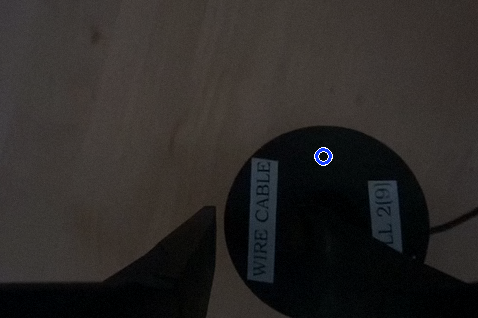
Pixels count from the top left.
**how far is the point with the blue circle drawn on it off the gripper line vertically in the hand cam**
23 millimeters up

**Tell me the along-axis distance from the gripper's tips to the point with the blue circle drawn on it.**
Around 6 millimeters

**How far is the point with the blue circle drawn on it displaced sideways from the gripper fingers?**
22 millimeters right

